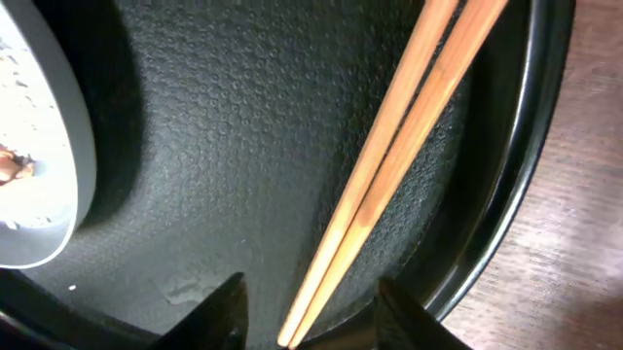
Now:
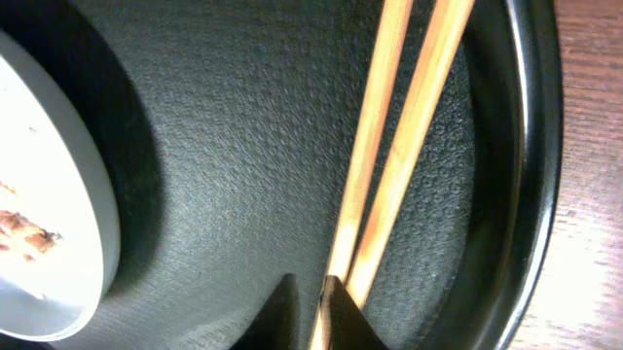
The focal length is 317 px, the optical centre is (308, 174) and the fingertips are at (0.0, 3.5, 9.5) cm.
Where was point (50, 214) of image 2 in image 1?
[22, 136]
